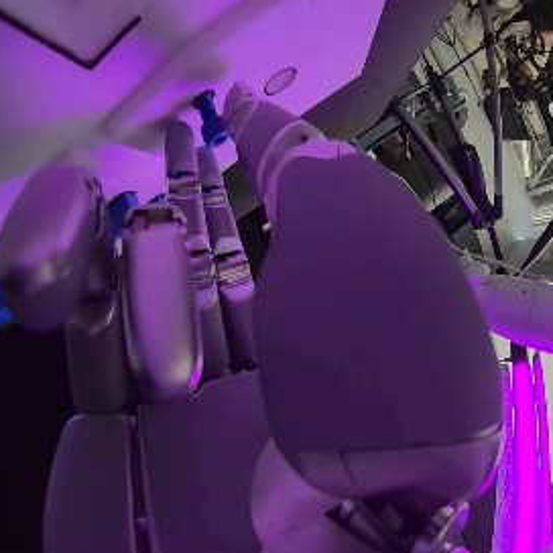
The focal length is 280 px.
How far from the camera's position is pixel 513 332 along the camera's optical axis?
1.221ft

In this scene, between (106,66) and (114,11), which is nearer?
(114,11)

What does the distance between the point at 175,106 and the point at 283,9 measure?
0.200 feet

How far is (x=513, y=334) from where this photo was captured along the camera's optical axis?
0.373 metres

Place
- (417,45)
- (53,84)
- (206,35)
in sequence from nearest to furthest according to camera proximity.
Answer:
(53,84) < (206,35) < (417,45)

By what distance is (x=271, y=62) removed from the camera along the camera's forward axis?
12.3cm

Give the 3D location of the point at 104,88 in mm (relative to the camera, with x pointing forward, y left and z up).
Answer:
(80, 65, 53)

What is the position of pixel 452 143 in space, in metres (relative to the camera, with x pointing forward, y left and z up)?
(0.669, -0.526, 0.294)

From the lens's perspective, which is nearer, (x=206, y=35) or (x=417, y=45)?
(x=206, y=35)

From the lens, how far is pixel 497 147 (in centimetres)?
51.6

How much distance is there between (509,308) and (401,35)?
0.410m

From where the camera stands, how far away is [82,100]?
7.7 cm

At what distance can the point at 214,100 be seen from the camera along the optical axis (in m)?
0.126

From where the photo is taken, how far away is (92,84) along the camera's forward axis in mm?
74

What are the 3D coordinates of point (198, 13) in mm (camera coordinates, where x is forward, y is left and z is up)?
(74, 28, 72)

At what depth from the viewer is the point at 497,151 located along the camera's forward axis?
521 mm

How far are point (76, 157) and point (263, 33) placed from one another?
9.7 centimetres

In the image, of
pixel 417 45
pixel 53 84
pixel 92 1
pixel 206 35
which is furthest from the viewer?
pixel 417 45

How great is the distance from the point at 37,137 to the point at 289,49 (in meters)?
0.124

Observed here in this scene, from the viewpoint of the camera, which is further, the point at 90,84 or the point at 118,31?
the point at 90,84

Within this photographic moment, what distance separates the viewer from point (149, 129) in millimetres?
116

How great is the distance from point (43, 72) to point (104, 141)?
0.050 metres

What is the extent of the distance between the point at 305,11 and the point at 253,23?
31mm
